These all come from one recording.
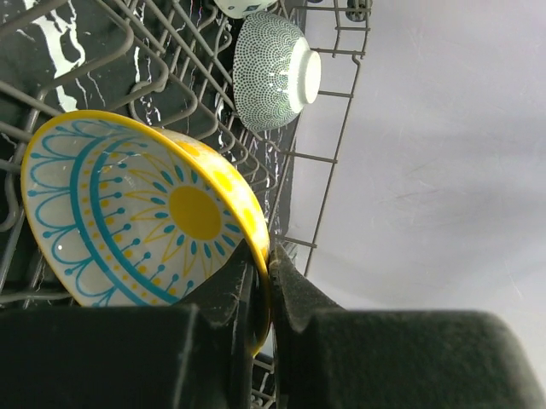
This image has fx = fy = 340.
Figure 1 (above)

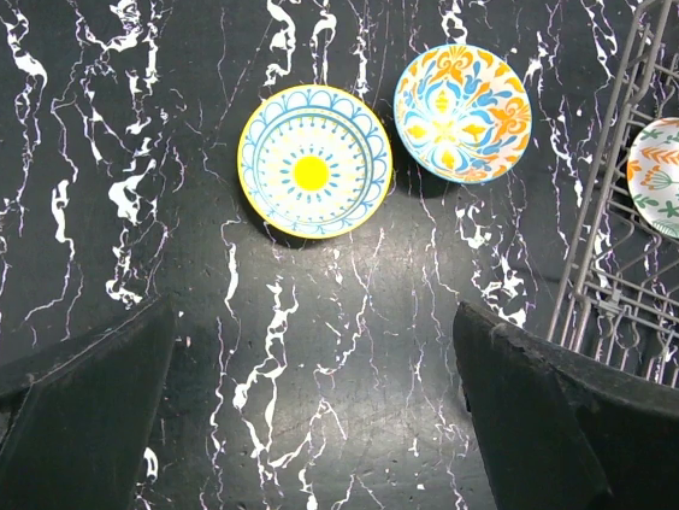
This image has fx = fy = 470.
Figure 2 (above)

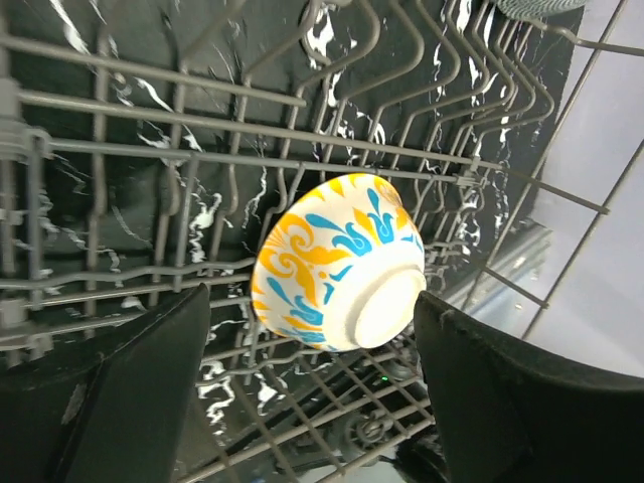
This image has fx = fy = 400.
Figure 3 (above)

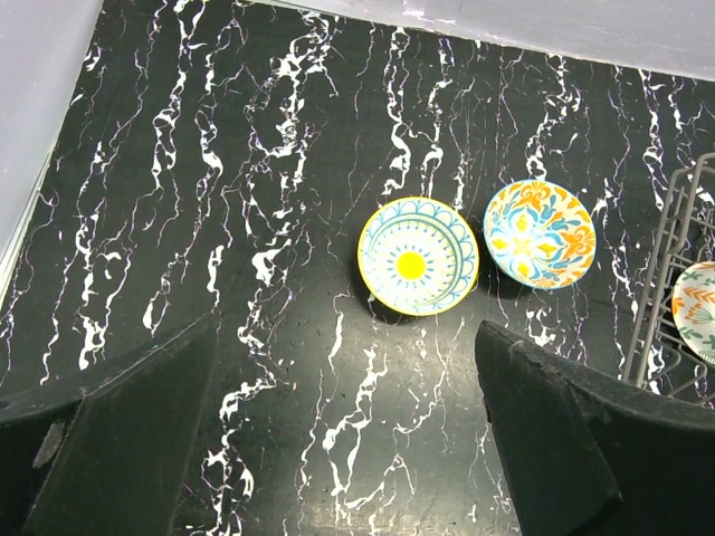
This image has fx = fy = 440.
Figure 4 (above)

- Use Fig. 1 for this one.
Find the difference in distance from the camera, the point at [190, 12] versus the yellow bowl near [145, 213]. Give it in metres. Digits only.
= 0.063
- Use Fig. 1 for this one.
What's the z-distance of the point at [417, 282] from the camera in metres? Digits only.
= 0.600
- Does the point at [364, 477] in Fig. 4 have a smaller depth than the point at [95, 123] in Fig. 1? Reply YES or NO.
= NO
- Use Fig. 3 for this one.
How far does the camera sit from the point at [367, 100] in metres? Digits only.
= 0.225
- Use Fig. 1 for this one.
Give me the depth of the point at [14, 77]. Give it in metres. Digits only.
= 0.142
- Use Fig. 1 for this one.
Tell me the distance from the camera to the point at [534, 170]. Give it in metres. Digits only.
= 0.476
